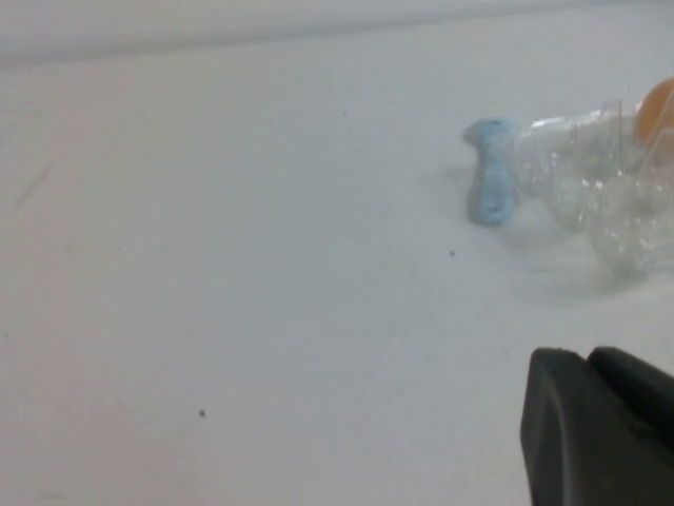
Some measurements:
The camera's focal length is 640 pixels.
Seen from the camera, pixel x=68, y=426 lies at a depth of 31 cm.
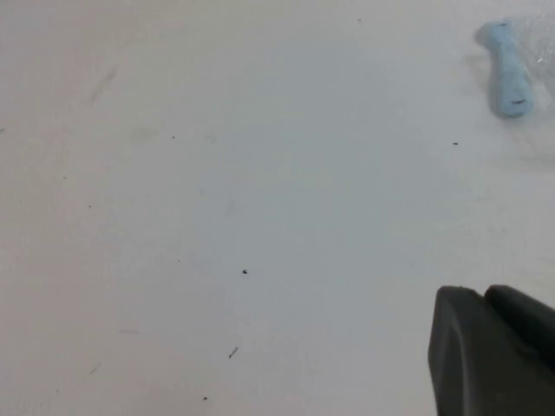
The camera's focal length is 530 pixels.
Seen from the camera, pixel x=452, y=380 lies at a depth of 10 cm.
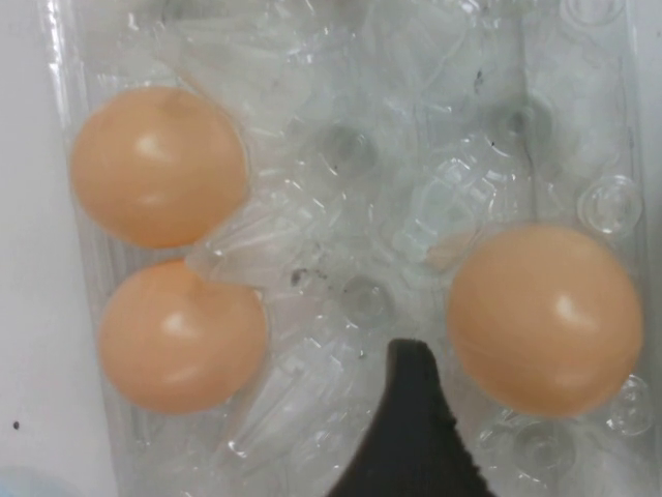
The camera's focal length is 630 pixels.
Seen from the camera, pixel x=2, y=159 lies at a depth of 25 cm.
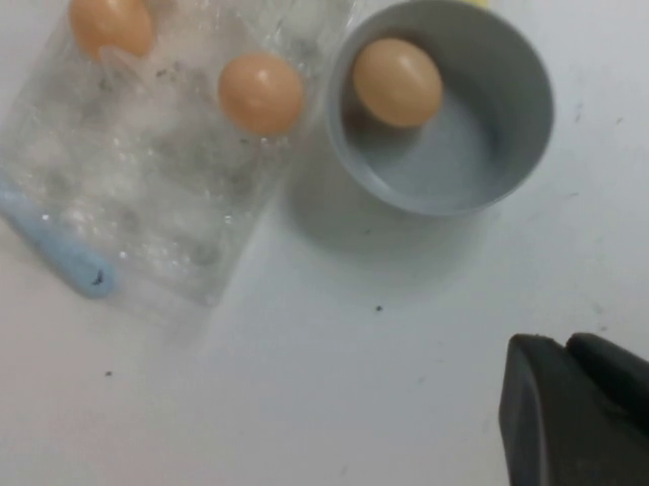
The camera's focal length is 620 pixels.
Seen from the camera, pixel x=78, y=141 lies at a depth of 40 cm.
